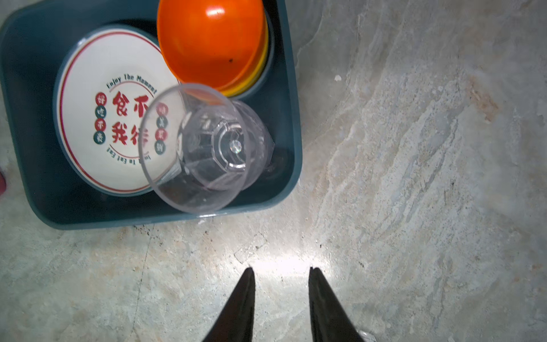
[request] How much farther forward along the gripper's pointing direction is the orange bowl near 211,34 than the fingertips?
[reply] 18.9 centimeters
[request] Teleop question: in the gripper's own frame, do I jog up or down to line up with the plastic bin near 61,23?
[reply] up
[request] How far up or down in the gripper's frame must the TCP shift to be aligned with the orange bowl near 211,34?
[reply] up: 11.5 centimeters
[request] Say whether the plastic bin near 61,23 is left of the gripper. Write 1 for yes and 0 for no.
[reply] 1
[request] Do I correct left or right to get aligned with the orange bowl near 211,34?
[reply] left
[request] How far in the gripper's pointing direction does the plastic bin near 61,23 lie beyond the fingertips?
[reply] 22.6 centimeters
